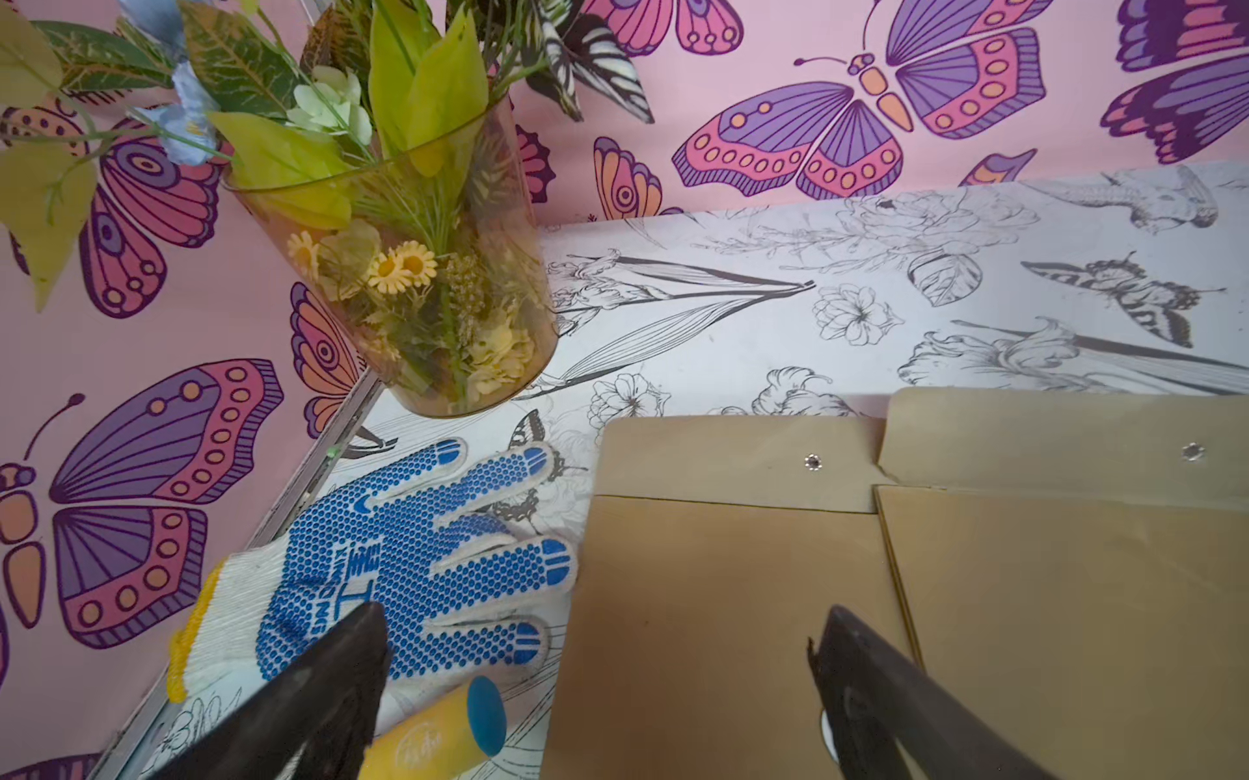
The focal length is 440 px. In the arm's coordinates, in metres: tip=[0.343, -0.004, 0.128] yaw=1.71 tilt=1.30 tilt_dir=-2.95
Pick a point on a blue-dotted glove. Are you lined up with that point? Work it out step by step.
Blue-dotted glove: at (419, 559)
Where the gripper would land if lowered straight down: (651, 744)
Offset right in the image ≈ -0.120 m
Offset up in the image ≈ 0.078 m
Image right, in the arm's axes = (cos(yaw), sin(yaw)) = (cos(1.71), sin(1.71)) = (-0.139, 0.990)
Image up, in the arm's axes = (-sin(yaw), cos(yaw)) = (-0.990, -0.139)
Move = offset right × image right + offset up × image up = -0.120 × (-0.139, 0.990) + 0.078 × (-0.990, -0.139) = (-0.061, -0.130) m
New position = tip + move = (0.343, -0.004) + (-0.061, -0.130) = (0.282, -0.134) m
Distance to move = √((-0.061)² + (-0.130)²) = 0.144 m
Lined up (within 0.02 m)? 0.144 ≥ 0.02, so no
